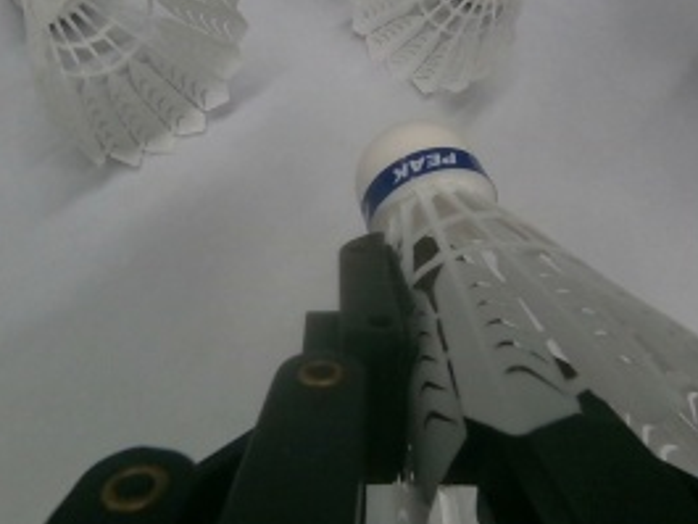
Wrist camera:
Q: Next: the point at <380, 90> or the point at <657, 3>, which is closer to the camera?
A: the point at <380, 90>
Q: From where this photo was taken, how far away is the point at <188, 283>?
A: 162 mm
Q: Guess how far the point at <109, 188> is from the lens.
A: 166 mm
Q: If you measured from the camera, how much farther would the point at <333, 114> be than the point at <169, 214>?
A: 31 mm
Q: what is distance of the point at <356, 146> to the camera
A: 198 mm
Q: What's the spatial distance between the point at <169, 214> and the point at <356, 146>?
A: 69 mm
